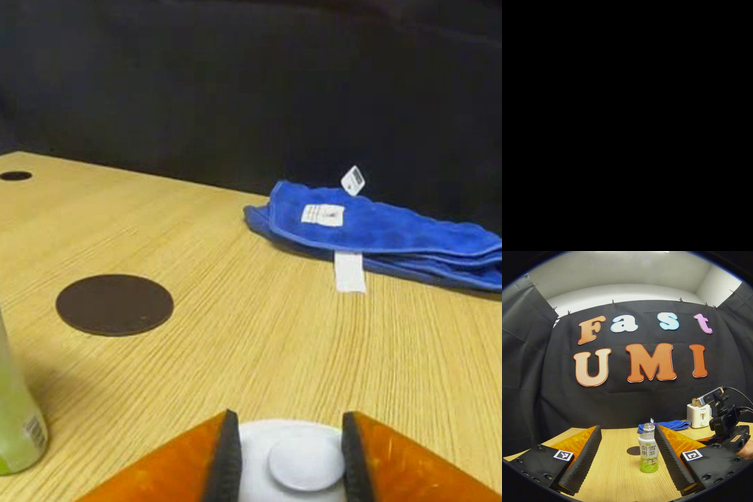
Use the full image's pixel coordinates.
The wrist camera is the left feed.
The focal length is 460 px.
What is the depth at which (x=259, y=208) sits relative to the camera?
1.791ft

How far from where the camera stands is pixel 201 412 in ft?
0.798

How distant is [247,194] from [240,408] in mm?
427

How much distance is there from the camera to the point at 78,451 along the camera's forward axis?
7.97 inches

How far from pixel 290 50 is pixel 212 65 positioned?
0.112 m

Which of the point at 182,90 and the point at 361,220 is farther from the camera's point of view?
the point at 182,90

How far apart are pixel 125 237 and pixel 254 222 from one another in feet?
0.494

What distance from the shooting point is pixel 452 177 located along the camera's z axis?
0.509m

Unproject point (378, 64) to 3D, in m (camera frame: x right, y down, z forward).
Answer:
(0.151, -0.256, 0.475)

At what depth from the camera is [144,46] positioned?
0.569 m

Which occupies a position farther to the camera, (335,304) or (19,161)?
(19,161)

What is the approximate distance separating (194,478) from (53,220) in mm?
456

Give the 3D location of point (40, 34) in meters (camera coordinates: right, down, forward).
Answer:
(-0.376, -0.416, 0.617)

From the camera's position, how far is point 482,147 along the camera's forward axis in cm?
47.3

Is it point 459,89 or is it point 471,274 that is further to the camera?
point 459,89

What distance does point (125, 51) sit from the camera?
58.3 centimetres

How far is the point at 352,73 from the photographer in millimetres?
493
